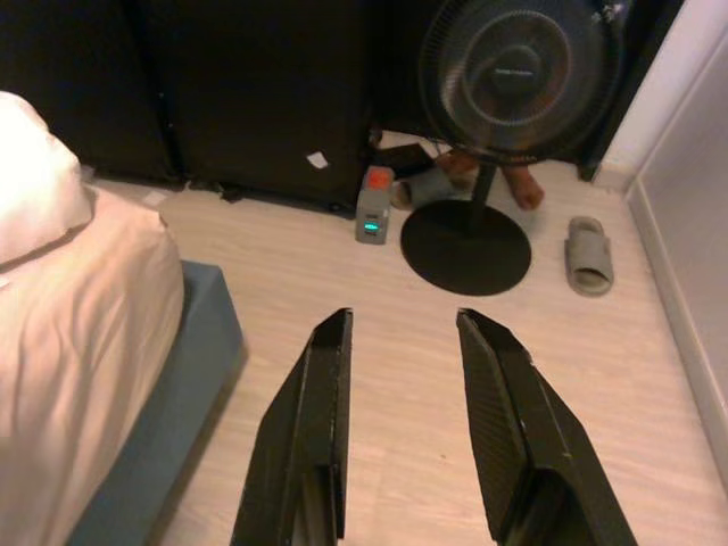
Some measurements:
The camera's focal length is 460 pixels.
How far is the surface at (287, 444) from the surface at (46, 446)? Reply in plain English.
About 17.3 inches apart.

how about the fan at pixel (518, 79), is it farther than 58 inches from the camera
No.

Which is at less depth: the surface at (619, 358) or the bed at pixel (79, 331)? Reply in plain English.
The bed at pixel (79, 331), I think.

